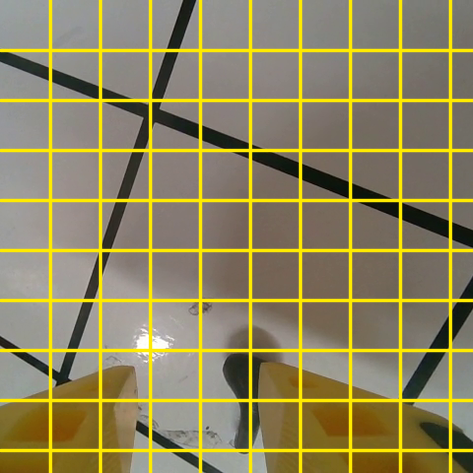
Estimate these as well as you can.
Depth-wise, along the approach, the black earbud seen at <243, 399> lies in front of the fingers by 0.5 in.
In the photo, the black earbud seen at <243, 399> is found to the right of the gripper.
